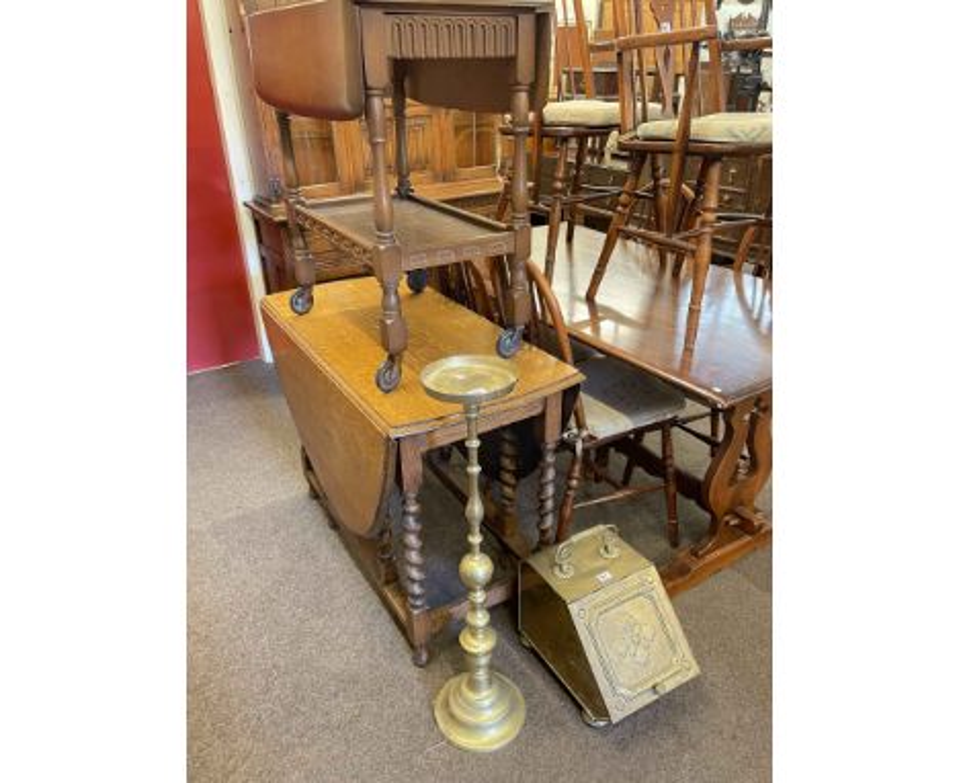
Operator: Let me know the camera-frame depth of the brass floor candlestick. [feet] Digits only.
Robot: 5.8
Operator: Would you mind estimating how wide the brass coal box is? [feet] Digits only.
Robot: 0.9
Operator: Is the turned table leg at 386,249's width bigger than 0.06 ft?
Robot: Yes.
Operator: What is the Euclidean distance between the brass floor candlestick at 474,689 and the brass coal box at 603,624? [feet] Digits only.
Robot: 0.9
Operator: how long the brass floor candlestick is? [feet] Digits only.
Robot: 2.5
